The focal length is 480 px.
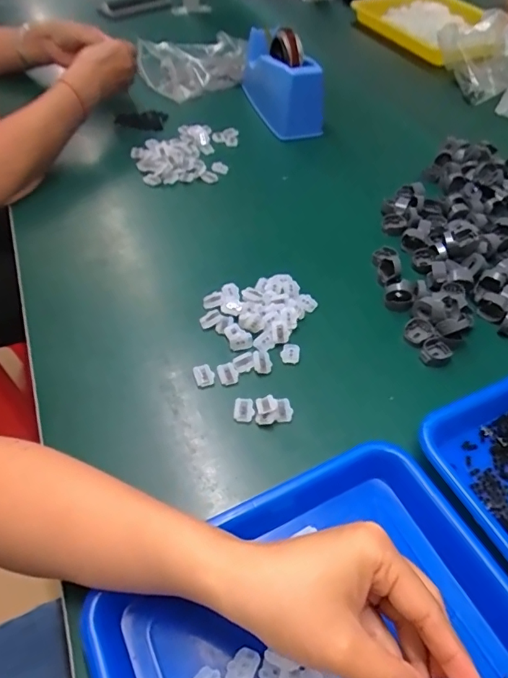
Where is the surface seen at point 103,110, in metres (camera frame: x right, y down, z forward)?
(-0.213, -0.324, 0.677)

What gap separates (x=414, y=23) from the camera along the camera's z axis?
38.85 inches

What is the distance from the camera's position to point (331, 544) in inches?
9.49

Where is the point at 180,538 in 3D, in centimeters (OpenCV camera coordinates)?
(-4.0, 11.0, 26.3)

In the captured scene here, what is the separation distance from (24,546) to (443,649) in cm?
23.4

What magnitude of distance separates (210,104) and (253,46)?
108 mm

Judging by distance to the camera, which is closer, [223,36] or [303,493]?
[303,493]

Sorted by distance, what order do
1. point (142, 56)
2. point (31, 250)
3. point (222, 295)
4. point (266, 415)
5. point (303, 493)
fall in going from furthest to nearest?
point (142, 56) → point (31, 250) → point (222, 295) → point (266, 415) → point (303, 493)

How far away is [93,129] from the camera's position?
677mm

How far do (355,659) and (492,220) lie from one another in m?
0.500

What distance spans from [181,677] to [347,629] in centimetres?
12.7

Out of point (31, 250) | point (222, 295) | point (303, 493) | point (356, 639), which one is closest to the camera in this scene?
point (356, 639)

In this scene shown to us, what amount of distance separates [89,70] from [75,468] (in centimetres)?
54.1

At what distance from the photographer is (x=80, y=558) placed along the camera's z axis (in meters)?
0.271

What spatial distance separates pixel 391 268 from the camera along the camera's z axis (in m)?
0.504

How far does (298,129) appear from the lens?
693mm

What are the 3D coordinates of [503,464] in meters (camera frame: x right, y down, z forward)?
(0.197, 0.099, 0.378)

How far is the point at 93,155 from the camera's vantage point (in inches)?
27.30

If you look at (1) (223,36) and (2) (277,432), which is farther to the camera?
(1) (223,36)

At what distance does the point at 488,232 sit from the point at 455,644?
45.9cm

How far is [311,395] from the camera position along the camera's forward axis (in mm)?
423

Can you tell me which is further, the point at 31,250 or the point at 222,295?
the point at 31,250

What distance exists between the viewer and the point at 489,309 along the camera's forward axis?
0.487 metres
